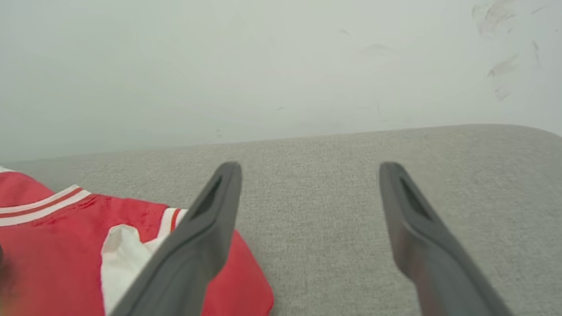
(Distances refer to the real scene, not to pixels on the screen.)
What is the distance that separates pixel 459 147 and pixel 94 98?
1.822 ft

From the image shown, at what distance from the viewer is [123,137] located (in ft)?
2.056

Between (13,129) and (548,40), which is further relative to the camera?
(13,129)

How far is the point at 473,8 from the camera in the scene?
0.494m

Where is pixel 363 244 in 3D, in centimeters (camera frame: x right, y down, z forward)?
(6.1, 6.4, 25.7)

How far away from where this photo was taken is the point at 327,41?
531 millimetres

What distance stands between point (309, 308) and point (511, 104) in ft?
1.784

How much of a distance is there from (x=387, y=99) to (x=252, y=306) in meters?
0.457

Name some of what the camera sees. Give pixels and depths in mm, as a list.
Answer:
- white wall [208,6]: 515 mm

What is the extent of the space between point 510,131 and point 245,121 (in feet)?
1.289

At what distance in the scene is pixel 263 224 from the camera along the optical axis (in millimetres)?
286

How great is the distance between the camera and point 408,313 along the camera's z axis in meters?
0.206

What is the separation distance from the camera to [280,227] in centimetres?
28.1

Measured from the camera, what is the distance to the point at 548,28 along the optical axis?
19.75 inches

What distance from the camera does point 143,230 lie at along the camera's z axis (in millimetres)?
240

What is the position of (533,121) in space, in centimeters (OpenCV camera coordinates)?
(44.4, -6.4, 57.8)

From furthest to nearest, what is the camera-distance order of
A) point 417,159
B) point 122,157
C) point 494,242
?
point 122,157 > point 417,159 > point 494,242

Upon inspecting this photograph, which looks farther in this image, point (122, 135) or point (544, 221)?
point (122, 135)
